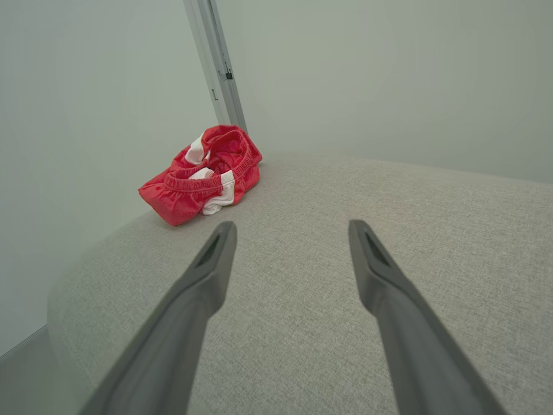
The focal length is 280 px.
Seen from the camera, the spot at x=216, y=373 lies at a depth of 23cm.
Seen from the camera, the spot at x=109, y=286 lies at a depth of 35cm.
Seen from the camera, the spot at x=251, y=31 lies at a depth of 86cm.
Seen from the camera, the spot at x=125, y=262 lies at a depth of 38cm.
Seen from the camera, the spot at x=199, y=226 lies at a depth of 40cm.
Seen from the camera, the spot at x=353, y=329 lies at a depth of 22cm.
